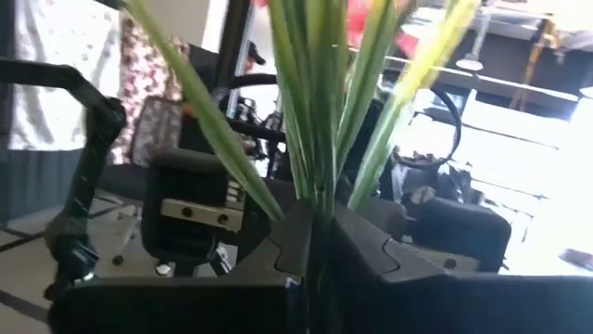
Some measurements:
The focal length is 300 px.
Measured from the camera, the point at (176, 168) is 0.16 m away.
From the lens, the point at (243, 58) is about 0.48 m away.
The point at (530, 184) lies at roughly 3.93 m from the camera.
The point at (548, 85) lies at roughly 3.78 m from the camera.
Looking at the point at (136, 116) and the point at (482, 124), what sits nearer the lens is the point at (136, 116).
